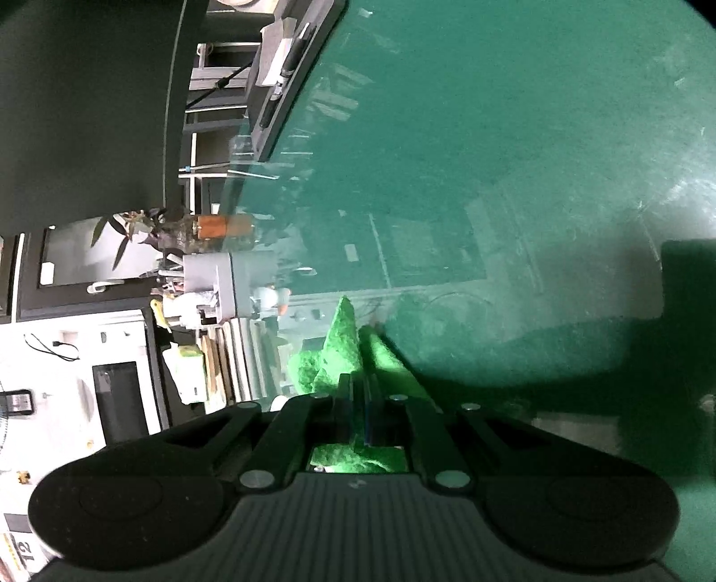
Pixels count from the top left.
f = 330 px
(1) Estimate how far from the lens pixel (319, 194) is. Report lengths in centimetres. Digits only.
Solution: 24.5
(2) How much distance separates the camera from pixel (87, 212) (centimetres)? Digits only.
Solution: 36.8
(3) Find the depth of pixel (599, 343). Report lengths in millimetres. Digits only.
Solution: 83
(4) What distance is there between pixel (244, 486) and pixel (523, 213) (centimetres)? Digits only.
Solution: 11.6
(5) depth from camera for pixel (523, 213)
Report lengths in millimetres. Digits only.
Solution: 105
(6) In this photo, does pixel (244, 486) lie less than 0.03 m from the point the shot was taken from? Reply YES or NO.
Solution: NO
